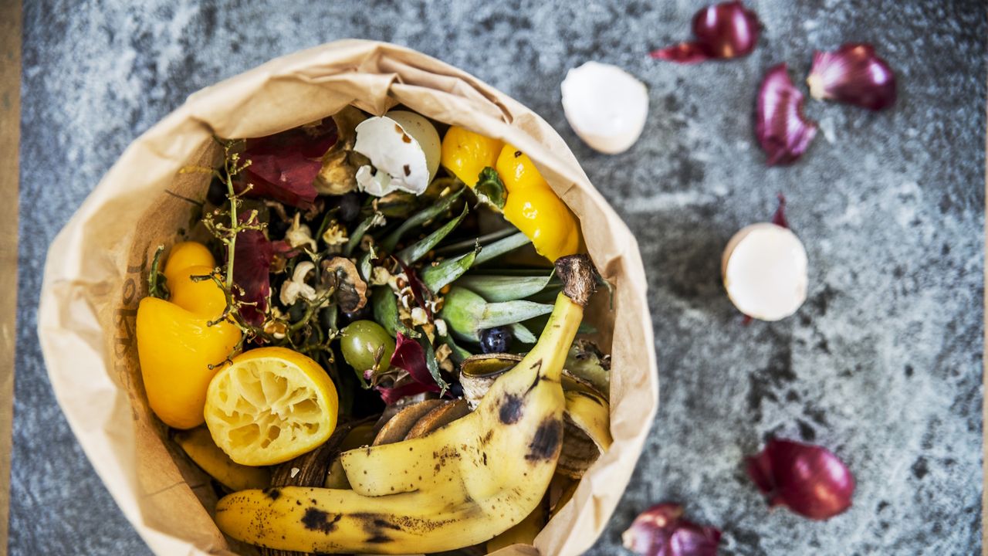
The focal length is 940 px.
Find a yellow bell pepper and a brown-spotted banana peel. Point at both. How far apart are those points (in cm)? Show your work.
Yellow bell pepper: pixel (184, 337), depth ≈ 38.3 cm
Brown-spotted banana peel: pixel (438, 466), depth ≈ 39.8 cm
Offset in the image plane ≈ 11.7 cm
Depth offset = 39.8 − 38.3 = 1.5 cm
Total distance = √(offset in the image plane² + depth offset²) = √(11.7² + 1.5²) = 11.8 cm
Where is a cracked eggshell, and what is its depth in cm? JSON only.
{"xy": [765, 271], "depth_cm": 49.1}
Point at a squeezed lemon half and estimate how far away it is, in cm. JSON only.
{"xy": [271, 407], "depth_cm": 39.6}
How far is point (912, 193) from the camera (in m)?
0.501
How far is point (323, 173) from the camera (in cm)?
41.4
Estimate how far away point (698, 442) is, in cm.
50.1
